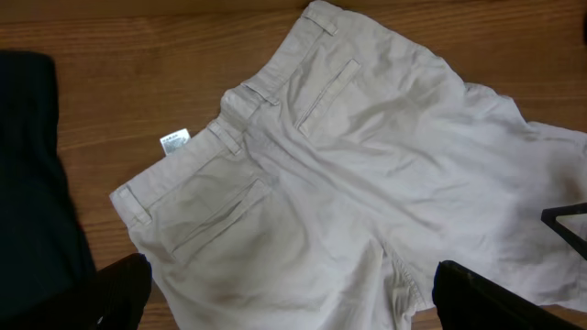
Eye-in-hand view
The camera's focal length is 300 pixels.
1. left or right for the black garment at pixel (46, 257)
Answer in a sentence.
Relative to the gripper, the black garment at pixel (46, 257) is on the left.
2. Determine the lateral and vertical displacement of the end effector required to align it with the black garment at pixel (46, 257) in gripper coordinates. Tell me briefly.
Move 11.5 inches to the left and 6.9 inches down.
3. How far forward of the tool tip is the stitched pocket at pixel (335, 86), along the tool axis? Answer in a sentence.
Measured along the approach axis, the fingertips are short of the stitched pocket at pixel (335, 86) by 14.0 inches.
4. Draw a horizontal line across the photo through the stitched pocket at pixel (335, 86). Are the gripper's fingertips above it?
No.
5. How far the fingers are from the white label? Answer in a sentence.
From the fingertips, the distance to the white label comes to 13.5 inches.
